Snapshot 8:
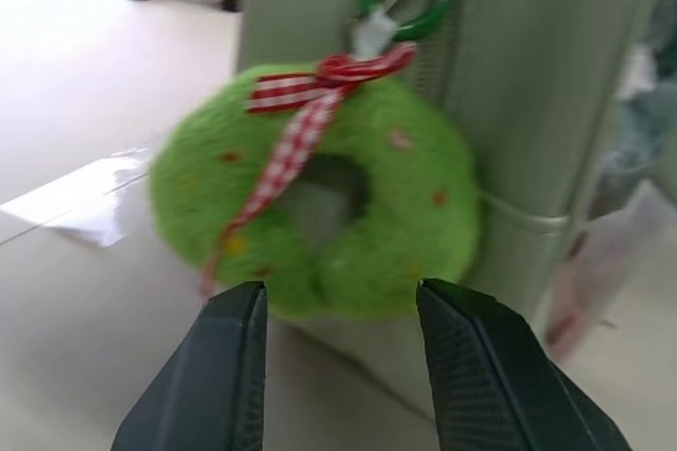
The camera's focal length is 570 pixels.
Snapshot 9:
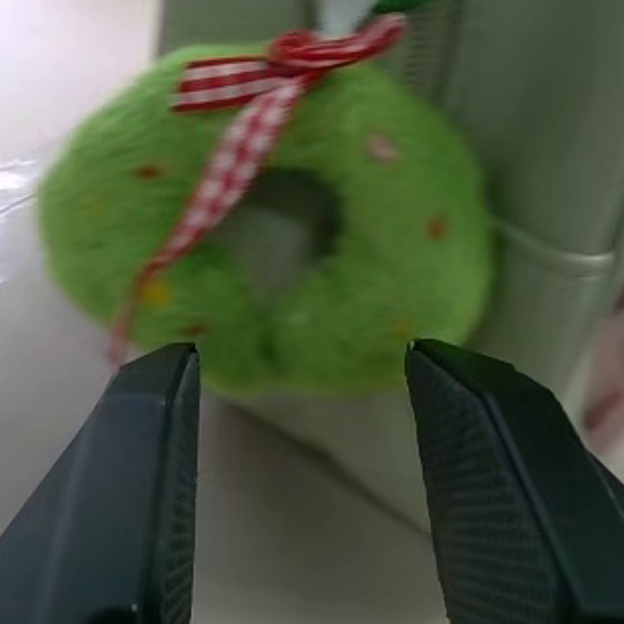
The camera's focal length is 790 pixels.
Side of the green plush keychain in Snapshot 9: left.
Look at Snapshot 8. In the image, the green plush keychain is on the left.
